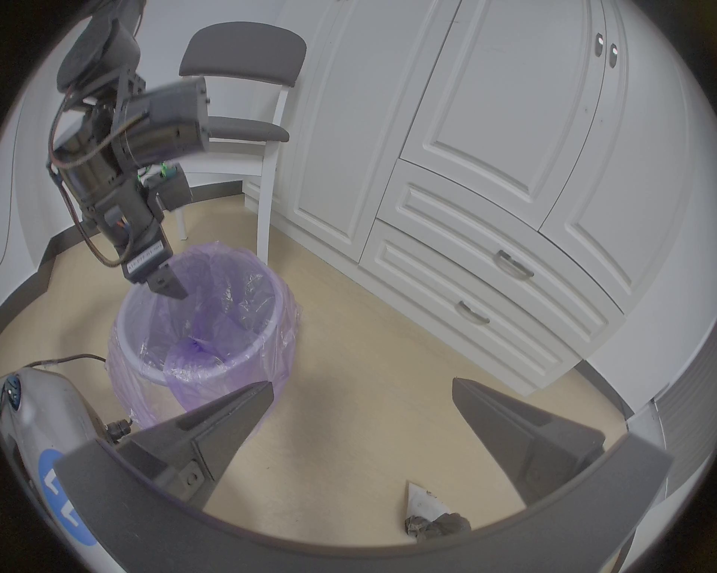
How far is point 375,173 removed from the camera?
1.683 ft

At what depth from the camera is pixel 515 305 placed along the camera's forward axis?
0.439 meters

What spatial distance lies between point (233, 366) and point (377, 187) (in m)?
0.550

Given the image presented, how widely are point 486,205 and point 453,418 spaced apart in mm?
547

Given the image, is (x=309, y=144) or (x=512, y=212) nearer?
(x=512, y=212)

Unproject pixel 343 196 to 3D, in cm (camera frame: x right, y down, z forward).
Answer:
(-4.8, -29.9, 60.1)

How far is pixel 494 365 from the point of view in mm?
545

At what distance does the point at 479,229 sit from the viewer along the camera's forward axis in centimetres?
42.4

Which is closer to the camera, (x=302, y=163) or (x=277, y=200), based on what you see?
(x=302, y=163)

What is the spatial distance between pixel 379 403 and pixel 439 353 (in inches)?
11.22

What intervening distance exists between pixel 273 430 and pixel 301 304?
35.4cm

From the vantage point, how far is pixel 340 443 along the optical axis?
32.2 centimetres

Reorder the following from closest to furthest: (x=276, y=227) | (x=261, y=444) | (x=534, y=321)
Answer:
(x=261, y=444) < (x=534, y=321) < (x=276, y=227)

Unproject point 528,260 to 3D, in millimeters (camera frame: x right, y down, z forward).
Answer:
(421, -64, 378)

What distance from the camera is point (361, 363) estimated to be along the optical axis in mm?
485

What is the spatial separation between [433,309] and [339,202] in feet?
1.535

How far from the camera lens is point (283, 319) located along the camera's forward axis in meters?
0.239

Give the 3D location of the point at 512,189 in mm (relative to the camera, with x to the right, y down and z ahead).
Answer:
(359, -227, 346)

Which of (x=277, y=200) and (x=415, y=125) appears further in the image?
(x=277, y=200)

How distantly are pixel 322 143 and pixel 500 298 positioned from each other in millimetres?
733

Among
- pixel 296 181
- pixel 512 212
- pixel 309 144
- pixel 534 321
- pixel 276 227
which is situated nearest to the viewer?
pixel 512 212

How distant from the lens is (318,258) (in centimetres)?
78.5

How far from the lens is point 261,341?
7.65 inches
